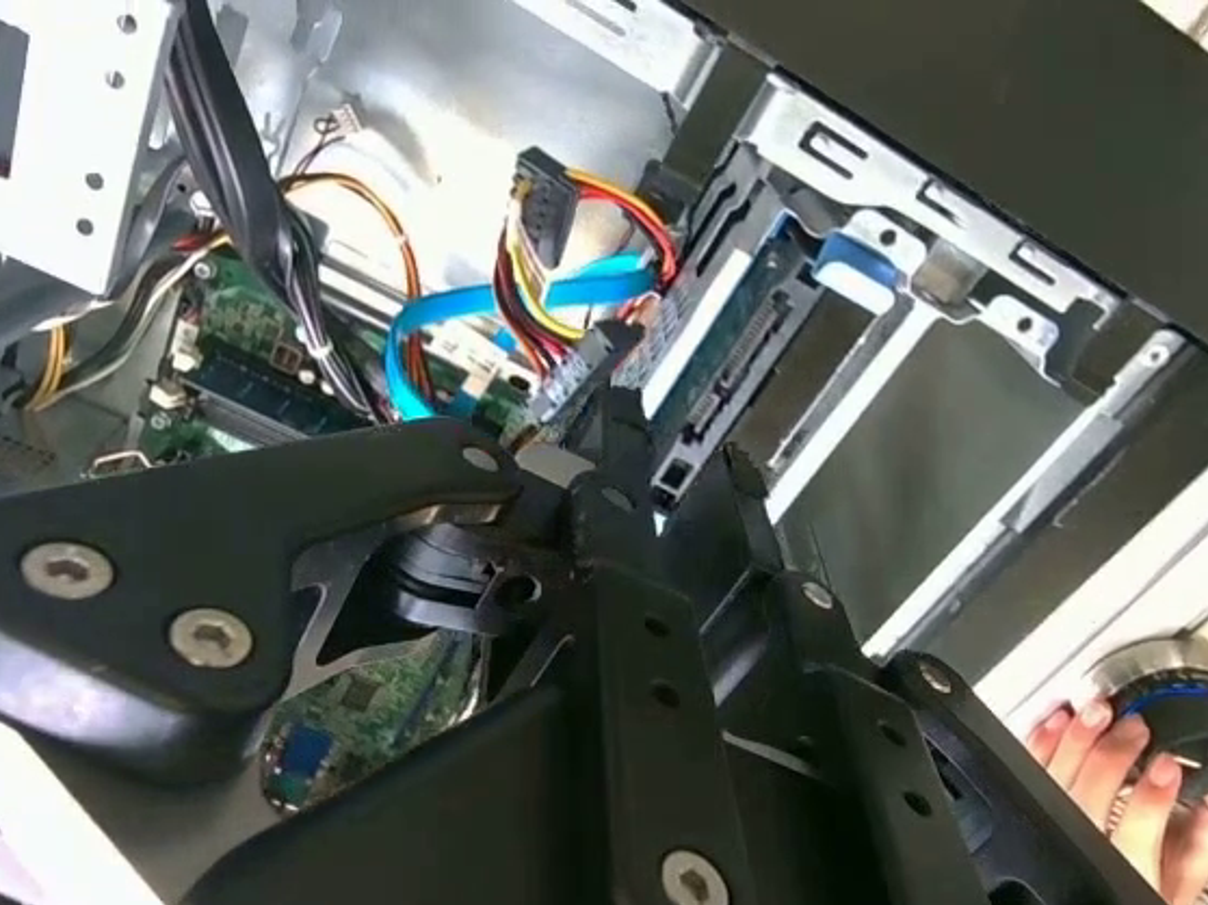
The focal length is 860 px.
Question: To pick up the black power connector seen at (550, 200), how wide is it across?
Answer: 1.3 centimetres

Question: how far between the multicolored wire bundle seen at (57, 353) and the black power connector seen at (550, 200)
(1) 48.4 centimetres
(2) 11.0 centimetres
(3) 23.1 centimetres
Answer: 3

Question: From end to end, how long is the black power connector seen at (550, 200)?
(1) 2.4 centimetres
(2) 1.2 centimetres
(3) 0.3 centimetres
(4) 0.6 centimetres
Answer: 1

